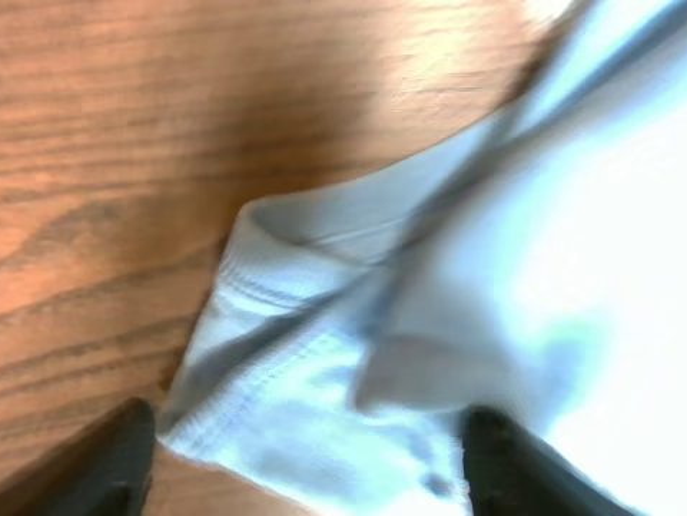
Report the depth value at the spot at pixel (387, 439).
Close to 13.9 cm.
The spot at pixel (578, 324) vs the spot at pixel (75, 144): how much deeper into the scene is the first?
Something like 2.3 cm.
what depth is the spot at pixel (198, 274) at
It's 12.1 cm away.
camera to the spot at pixel (123, 349) distance pls
Depth: 12.7 cm.
Using depth, how far is the spot at pixel (198, 274) from the spot at pixel (578, 324)?
Roughly 10.6 cm in a straight line.
Report the depth value at the spot at pixel (566, 422).
Approximately 14.2 cm.
